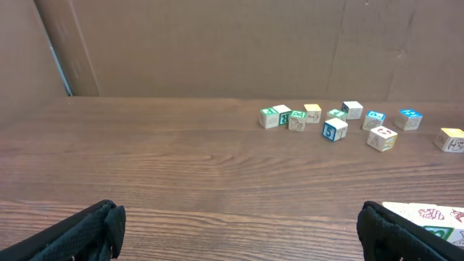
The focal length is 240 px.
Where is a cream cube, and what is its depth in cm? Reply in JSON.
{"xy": [313, 109], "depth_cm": 48.3}
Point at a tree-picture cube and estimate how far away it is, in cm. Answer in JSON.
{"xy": [448, 141], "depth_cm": 38.9}
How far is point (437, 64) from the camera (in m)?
0.53
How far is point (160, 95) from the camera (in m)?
0.66
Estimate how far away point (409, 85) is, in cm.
56.1
